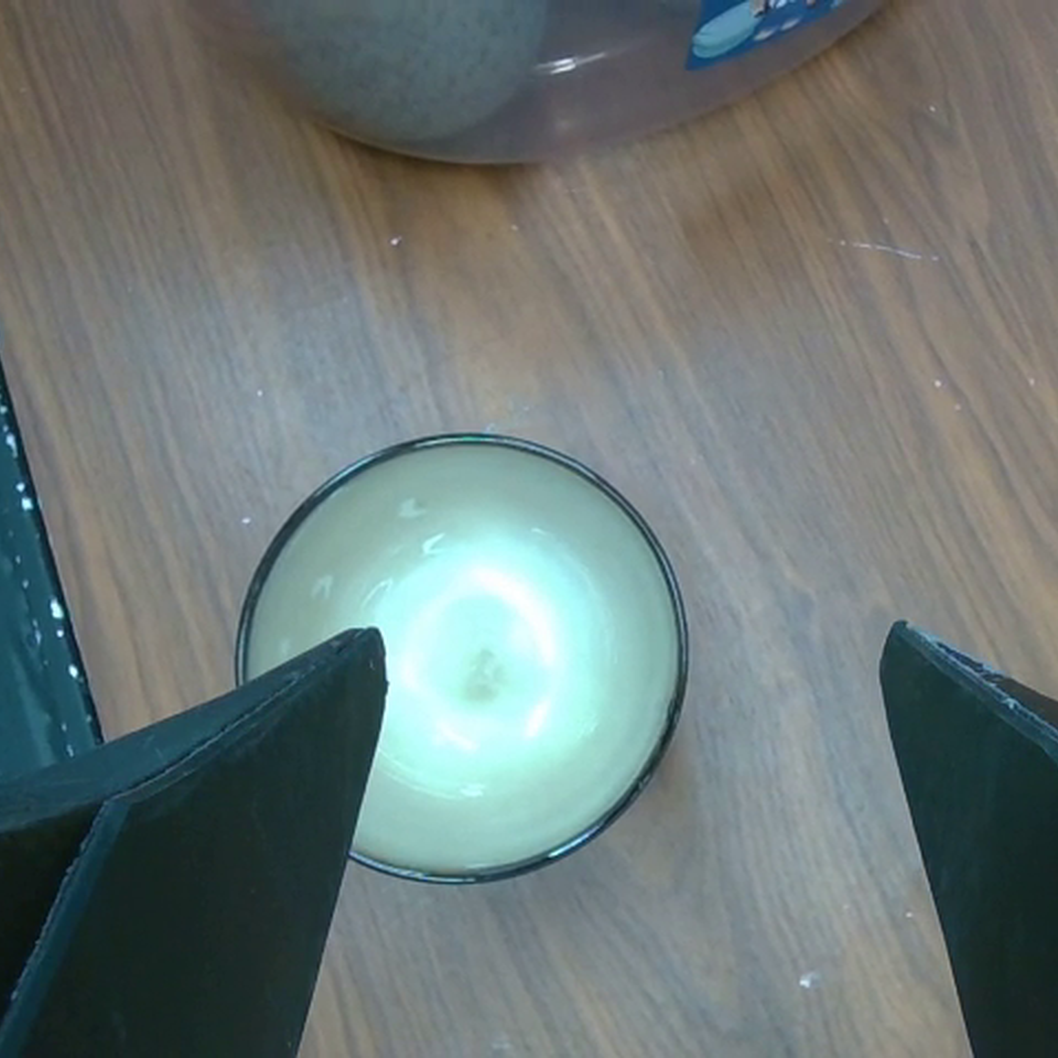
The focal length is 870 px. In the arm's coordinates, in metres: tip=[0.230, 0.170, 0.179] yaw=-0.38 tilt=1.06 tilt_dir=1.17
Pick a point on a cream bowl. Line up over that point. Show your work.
Cream bowl: pixel (461, 655)
Where the gripper would land: (617, 675)
Offset right in the image ≈ -0.055 m
Offset up in the image ≈ 0.007 m
Image right, in the arm's axes = (cos(yaw), sin(yaw)) = (cos(-0.38), sin(-0.38)) = (0.929, -0.371)
Image up, in the arm's axes = (-sin(yaw), cos(yaw)) = (0.371, 0.929)
Move = offset right × image right + offset up × image up = -0.055 × (0.929, -0.371) + 0.007 × (0.371, 0.929) = (-0.048, 0.027) m
Goal = tip + move = (0.230, 0.170) + (-0.048, 0.027) = (0.182, 0.197) m
Distance to move = √((-0.048)² + 0.027²) = 0.055 m
Lined up before the move (within 0.02 m)? 0.055 ≥ 0.02, so no
